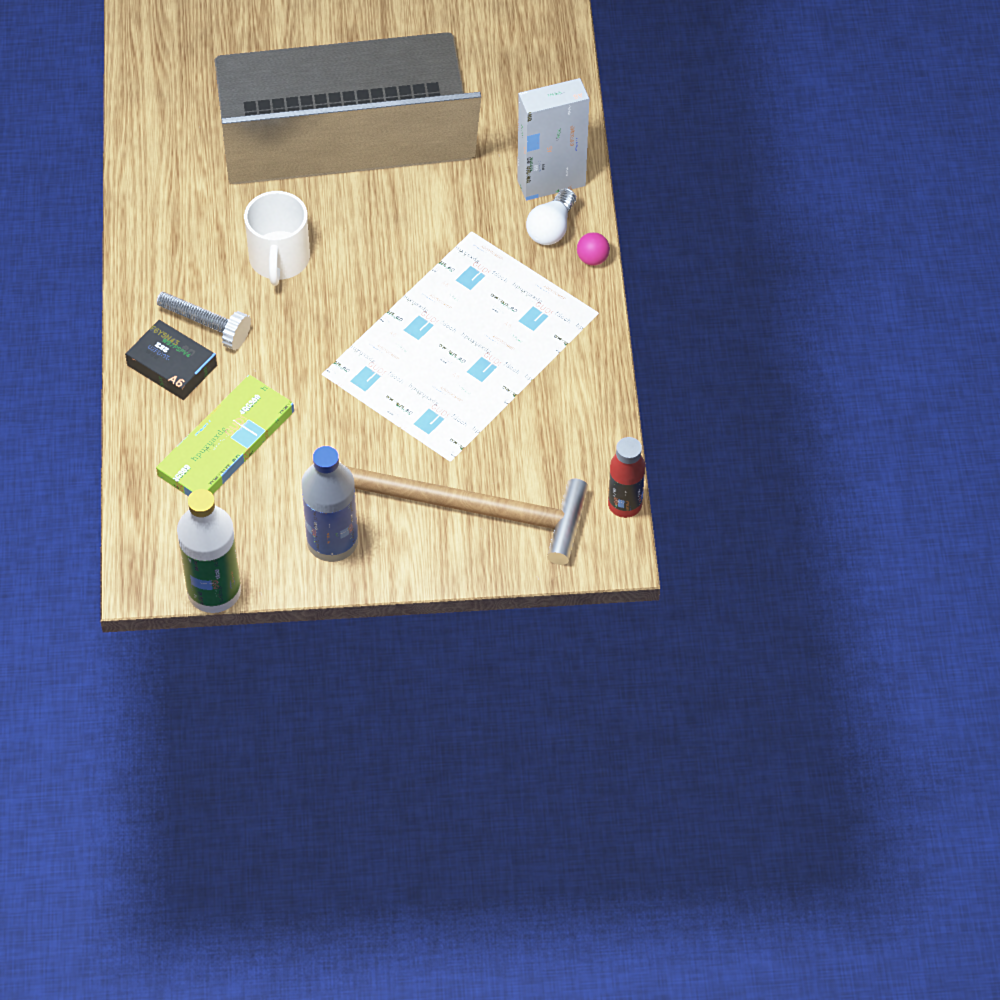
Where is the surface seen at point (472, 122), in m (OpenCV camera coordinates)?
(-0.035, -0.485, 3.760)

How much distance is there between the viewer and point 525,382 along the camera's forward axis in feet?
12.081

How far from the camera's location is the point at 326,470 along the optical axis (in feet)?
11.150

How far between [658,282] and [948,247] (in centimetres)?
48.8

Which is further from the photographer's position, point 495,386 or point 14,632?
point 14,632

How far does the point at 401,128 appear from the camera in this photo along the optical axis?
147.58 inches

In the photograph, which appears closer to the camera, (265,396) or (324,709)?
(265,396)

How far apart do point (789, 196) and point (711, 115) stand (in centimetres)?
21.7

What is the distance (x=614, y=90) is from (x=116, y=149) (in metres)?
1.363

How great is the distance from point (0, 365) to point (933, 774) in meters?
1.618

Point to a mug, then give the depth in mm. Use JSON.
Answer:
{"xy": [277, 235], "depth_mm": 3807}

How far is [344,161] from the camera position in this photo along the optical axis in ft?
12.574

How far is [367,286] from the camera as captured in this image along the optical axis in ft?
12.356

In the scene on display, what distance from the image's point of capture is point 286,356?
145.81 inches

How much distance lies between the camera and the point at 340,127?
3719 millimetres

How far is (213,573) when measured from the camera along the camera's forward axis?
3421 mm

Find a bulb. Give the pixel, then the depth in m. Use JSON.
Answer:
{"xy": [551, 218], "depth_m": 3.765}

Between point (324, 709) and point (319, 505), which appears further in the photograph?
point (324, 709)

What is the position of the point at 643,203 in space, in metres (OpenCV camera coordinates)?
(0.240, -0.496, 4.894)
